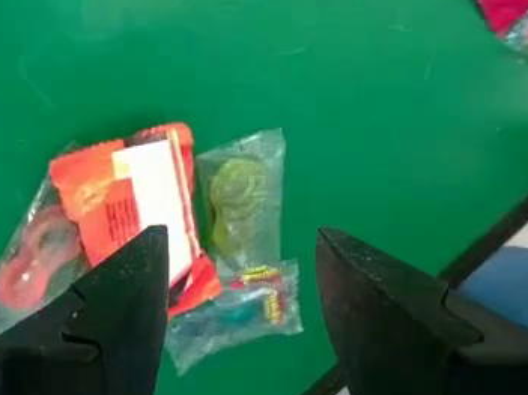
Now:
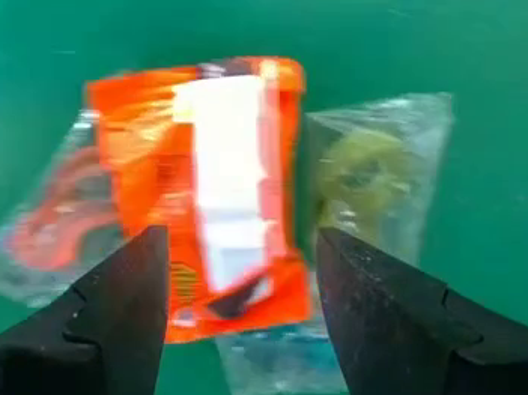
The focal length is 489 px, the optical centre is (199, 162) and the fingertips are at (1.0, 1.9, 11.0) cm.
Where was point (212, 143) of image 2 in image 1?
[145, 188]
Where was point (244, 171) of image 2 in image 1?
[170, 203]
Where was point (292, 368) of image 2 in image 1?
[213, 332]
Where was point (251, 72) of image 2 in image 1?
[163, 137]
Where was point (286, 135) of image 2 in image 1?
[188, 175]
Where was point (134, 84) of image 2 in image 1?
[83, 157]
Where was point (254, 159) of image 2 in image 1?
[176, 194]
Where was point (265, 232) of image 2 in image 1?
[189, 240]
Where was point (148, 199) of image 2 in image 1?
[104, 235]
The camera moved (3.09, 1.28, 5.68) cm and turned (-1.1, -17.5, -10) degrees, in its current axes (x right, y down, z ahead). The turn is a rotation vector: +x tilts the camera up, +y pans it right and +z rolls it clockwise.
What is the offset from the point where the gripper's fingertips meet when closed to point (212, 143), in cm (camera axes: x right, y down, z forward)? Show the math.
In image 1: (145, 188)
Lens distortion: small
Corrected for the turn = (145, 188) rotated by (1.1, 17.5, 10) degrees = (292, 182)
Shift in x = 292 − 212 = 80 px
Pixels from centre = 292 − 199 = 93 px
Depth = (focal length × move right − pixels from centre × move ahead) ÷ shift = (489 × 3.09 − 93 × 5.68) ÷ 80 = (1511.01 − 528.24) ÷ 80 = 982.77 ÷ 80 = 12.3 cm
Right of the camera = (x − centre x) × depth ÷ focal length = (212 − 199) × 12.3 ÷ 489 = 0.3 cm
Down from the camera = (y − centre y) × depth ÷ focal length = (143 − 162) × 12.3 ÷ 489 = -0.5 cm
Offset = (right, down, depth) − fingertips = (0.3, -0.5, 12.3) − (1.0, 1.9, 11.0) = (-0.7, -2.4, 1.3) cm
If I closed now, would that point be between the fingertips? no
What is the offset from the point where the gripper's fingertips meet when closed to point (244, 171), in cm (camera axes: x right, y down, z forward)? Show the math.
In image 1: (170, 203)
Lens distortion: small
Corrected for the turn = (170, 203) rotated by (1.1, 17.5, 10) degrees = (315, 202)
Shift in x = 315 − 244 = 71 px
Pixels from centre = 315 − 199 = 116 px
Depth = (focal length × move right − pixels from centre × move ahead) ÷ shift = (489 × 3.09 − 116 × 5.68) ÷ 71 = (1511.01 − 658.88) ÷ 71 = 852.13 ÷ 71 = 12.0 cm
Right of the camera = (x − centre x) × depth ÷ focal length = (244 − 199) × 12.0 ÷ 489 = 1.1 cm
Down from the camera = (y − centre y) × depth ÷ focal length = (171 − 162) × 12.0 ÷ 489 = 0.2 cm
Offset = (right, down, depth) − fingertips = (1.1, 0.2, 12.0) − (1.0, 1.9, 11.0) = (0.1, -1.7, 1.0) cm
If I closed now, would that point be between the fingertips? no
